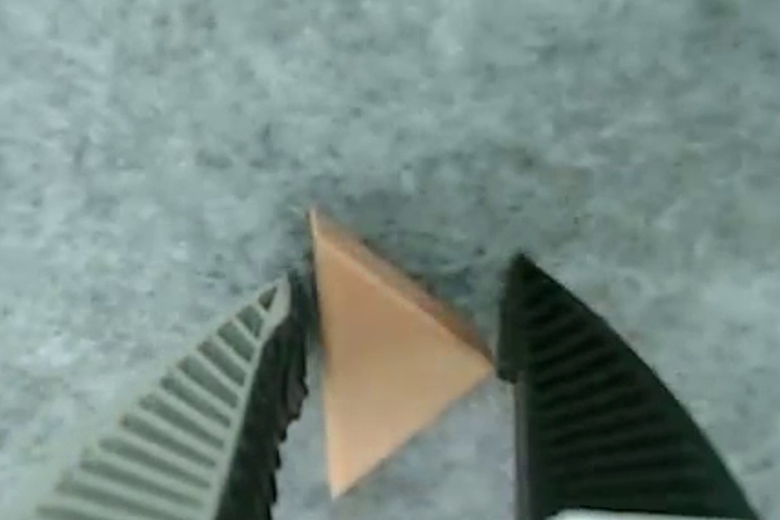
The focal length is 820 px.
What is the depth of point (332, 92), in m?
0.12
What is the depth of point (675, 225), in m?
0.12
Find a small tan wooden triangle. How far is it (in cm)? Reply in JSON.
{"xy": [381, 362], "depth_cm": 11.8}
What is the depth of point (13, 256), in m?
0.13
